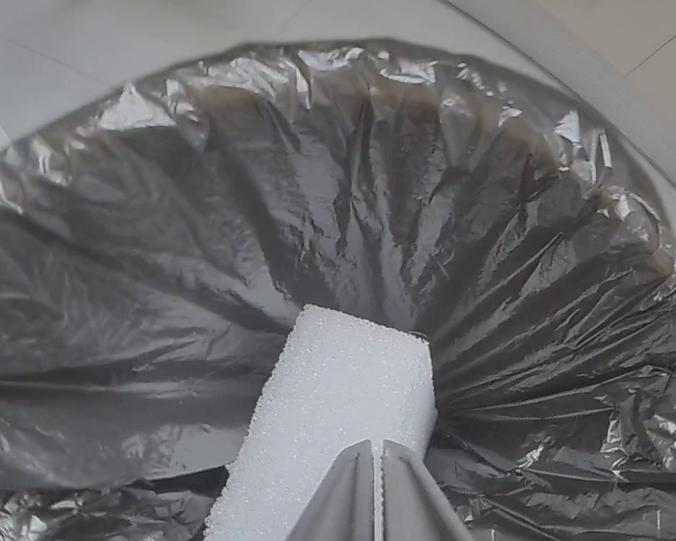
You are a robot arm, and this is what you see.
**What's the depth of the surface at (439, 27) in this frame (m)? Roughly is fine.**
0.51

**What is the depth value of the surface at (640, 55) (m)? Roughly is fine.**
0.42

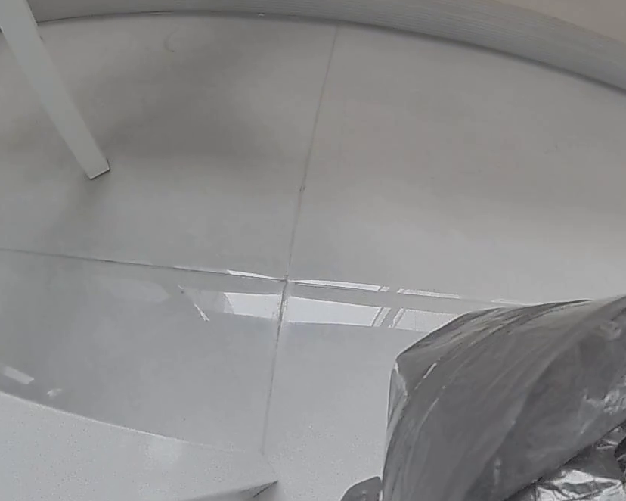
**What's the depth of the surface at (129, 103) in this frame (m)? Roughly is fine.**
0.50

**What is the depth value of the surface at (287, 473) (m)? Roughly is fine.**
0.28

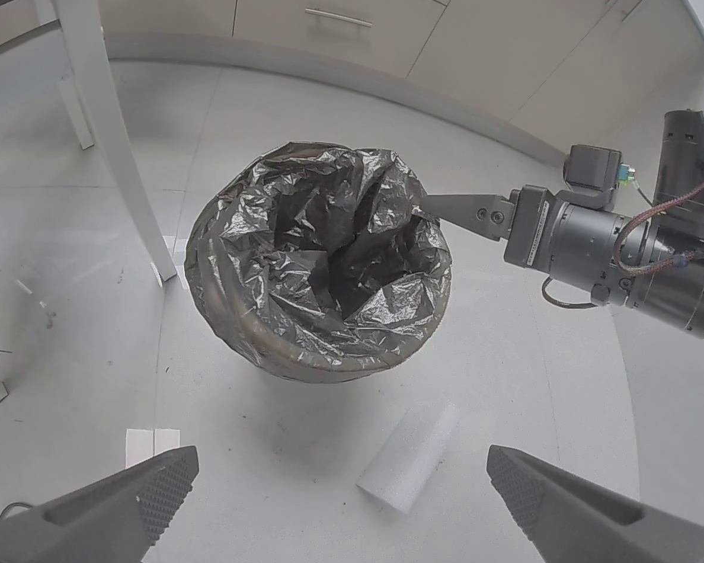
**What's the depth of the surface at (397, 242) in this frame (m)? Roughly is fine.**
0.34

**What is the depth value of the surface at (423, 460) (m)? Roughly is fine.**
0.35

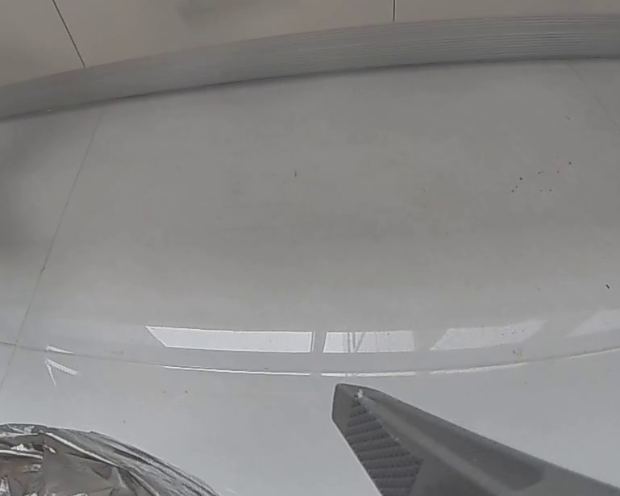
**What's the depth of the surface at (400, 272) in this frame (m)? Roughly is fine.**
0.47

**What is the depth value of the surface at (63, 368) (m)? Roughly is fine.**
0.39

